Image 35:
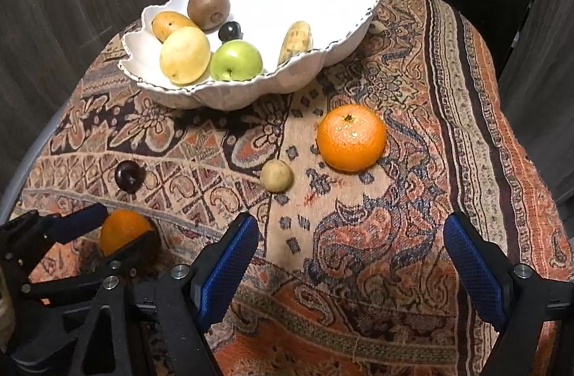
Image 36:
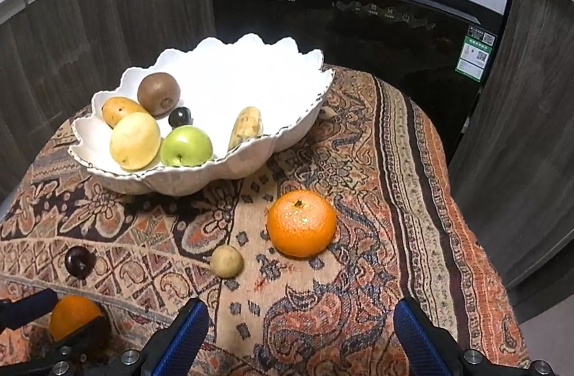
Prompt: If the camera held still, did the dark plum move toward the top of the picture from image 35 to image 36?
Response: no

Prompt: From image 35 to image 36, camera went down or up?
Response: up

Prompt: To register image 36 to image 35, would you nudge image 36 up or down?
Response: up

